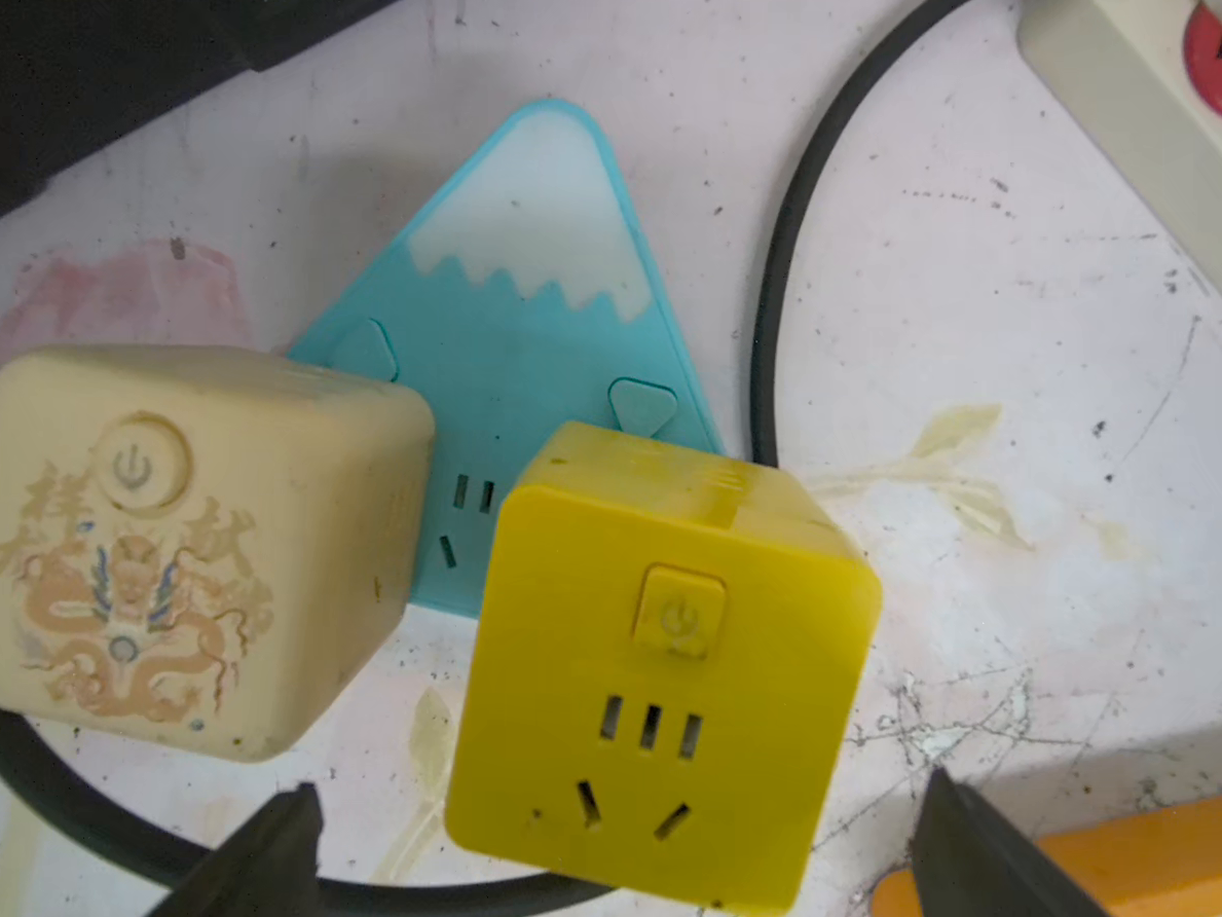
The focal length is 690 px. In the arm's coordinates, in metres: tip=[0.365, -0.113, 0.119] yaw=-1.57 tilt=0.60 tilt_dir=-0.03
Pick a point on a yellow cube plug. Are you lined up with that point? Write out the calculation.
Yellow cube plug: at (663, 672)
Going straight down, the gripper lands at: (621, 794)
Error right in the image: about 0.006 m
Error up in the image: about 0.018 m
Image right, in the arm's axes = (cos(yaw), sin(yaw)) = (cos(-1.57), sin(-1.57)) = (0.001, -1.000)
Image up, in the arm's axes = (-sin(yaw), cos(yaw)) = (1.000, 0.001)
Move = error right * image right + error up * image up = 0.006 * (0.001, -1.000) + 0.018 * (1.000, 0.001) = (0.018, -0.006) m
Target = tip + move = (0.365, -0.113) + (0.018, -0.006) = (0.383, -0.119) m
Length of the move = sqrt(0.018^2 + (-0.006)^2) = 0.019 m
Lined up (within 0.02 m)? 0.019 < 0.02, so yes
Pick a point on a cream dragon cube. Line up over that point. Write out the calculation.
Cream dragon cube: at (185, 553)
Going straight down, the gripper lands at: (621, 794)
Error right in the image: about -0.067 m
Error up in the image: about 0.035 m
Image right, in the arm's axes = (cos(yaw), sin(yaw)) = (cos(-1.57), sin(-1.57)) = (0.001, -1.000)
Image up, in the arm's axes = (-sin(yaw), cos(yaw)) = (1.000, 0.001)
Move = error right * image right + error up * image up = -0.067 * (0.001, -1.000) + 0.035 * (1.000, 0.001) = (0.035, 0.067) m
Target = tip + move = (0.365, -0.113) + (0.035, 0.067) = (0.400, -0.046) m
Length of the move = sqrt(0.035^2 + 0.067^2) = 0.076 m
Lined up before moving (within 0.02 m)? 0.076 >= 0.02, so no
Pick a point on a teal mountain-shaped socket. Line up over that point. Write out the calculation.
Teal mountain-shaped socket: at (534, 263)
Going straight down, the gripper lands at: (621, 794)
Error right in the image: about -0.019 m
Error up in the image: about 0.095 m
Image right, in the arm's axes = (cos(yaw), sin(yaw)) = (cos(-1.57), sin(-1.57)) = (0.001, -1.000)
Image up, in the arm's axes = (-sin(yaw), cos(yaw)) = (1.000, 0.001)
Move = error right * image right + error up * image up = -0.019 * (0.001, -1.000) + 0.095 * (1.000, 0.001) = (0.095, 0.019) m
Target = tip + move = (0.365, -0.113) + (0.095, 0.019) = (0.460, -0.094) m
Length of the move = sqrt(0.095^2 + 0.019^2) = 0.097 m
Lined up before moving (within 0.02 m)? 0.097 >= 0.02, so no
